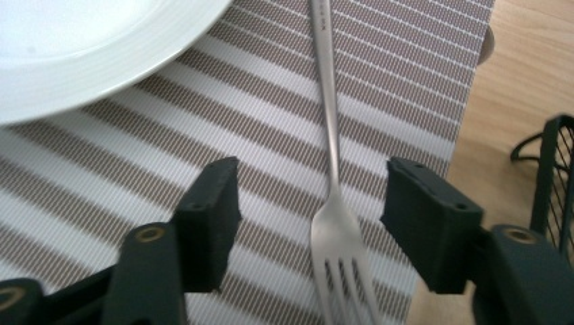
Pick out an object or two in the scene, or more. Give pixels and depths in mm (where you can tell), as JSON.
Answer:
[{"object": "silver fork", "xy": [332, 136], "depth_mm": 145}, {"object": "wire basket", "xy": [558, 183]}, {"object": "striped placemat", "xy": [102, 156], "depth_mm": 135}]

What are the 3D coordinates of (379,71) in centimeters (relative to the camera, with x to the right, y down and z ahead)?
(5.1, -5.0, 16.2)

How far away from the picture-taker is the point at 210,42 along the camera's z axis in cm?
15.9

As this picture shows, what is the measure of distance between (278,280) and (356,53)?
0.126 metres

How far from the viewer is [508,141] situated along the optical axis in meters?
0.155

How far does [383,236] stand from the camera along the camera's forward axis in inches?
5.26

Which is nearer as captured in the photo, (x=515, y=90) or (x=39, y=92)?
(x=39, y=92)

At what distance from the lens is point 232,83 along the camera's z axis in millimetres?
152

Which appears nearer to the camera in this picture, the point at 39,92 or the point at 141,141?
the point at 39,92

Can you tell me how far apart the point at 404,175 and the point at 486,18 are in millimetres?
161

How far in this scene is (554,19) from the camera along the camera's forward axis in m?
0.185

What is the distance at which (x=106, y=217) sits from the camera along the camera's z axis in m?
0.126

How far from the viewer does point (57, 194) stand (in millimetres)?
128

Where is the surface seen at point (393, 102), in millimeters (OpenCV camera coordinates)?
(57, -32, 156)

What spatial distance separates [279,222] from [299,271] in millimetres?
22

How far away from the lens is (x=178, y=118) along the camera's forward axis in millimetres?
143

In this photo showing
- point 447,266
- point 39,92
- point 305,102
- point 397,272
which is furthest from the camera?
point 305,102

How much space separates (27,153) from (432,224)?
0.543ft
